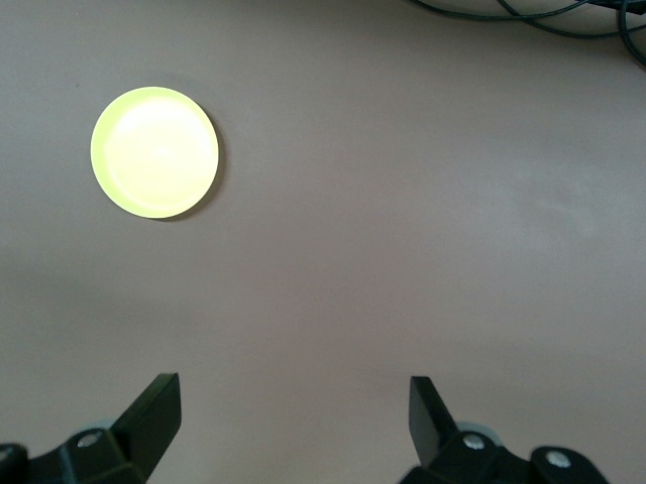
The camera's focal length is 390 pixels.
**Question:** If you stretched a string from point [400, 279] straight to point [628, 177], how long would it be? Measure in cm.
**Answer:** Roughly 35.8 centimetres

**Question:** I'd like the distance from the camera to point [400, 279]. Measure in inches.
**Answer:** Roughly 22.5 inches

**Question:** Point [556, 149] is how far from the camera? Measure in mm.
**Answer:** Roughly 555 millimetres

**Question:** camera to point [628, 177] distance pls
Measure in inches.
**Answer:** Roughly 21.8 inches

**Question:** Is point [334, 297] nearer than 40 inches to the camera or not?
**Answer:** Yes

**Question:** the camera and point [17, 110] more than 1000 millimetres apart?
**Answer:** No

